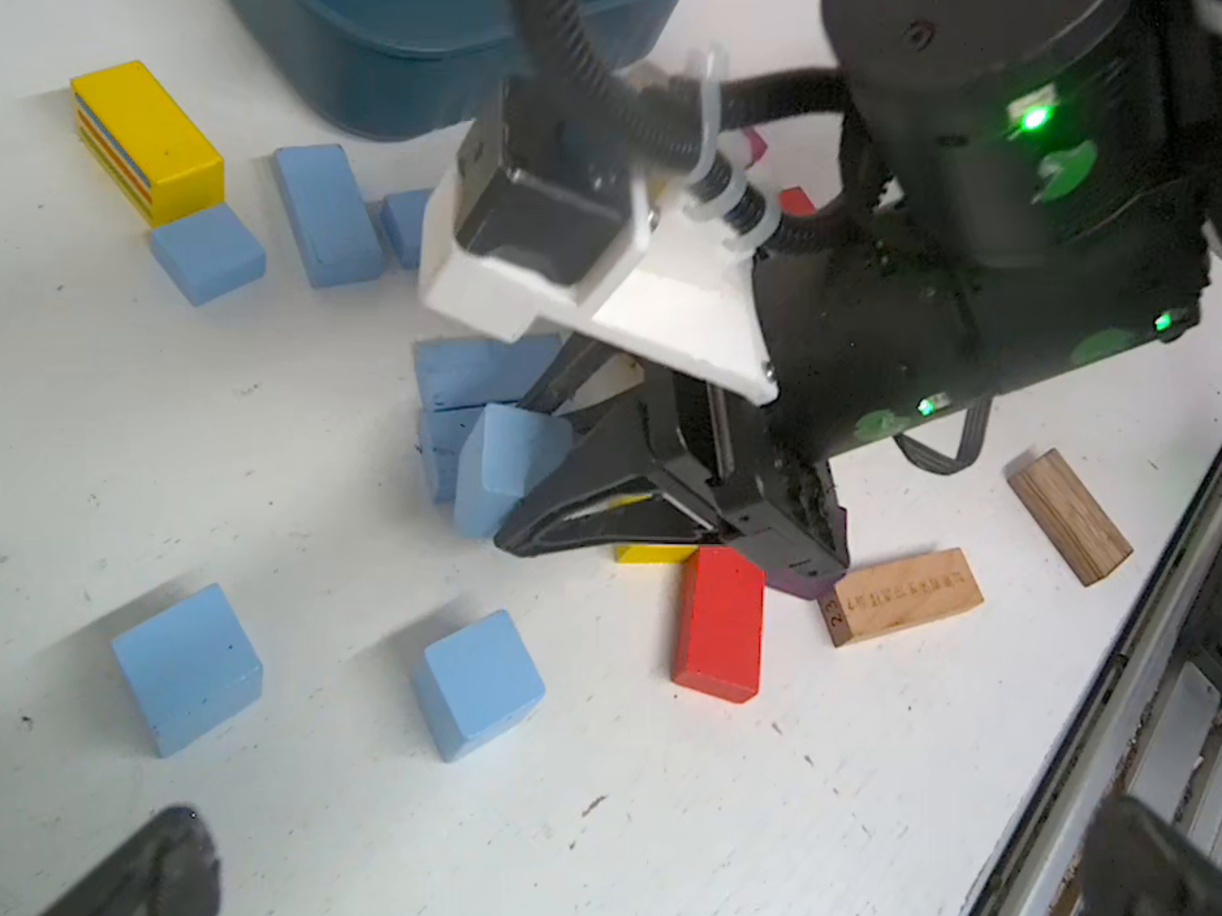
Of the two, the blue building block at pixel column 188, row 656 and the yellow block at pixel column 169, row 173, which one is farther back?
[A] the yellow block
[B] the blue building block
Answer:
[A]
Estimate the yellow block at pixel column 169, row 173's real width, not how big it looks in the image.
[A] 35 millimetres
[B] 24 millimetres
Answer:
[A]
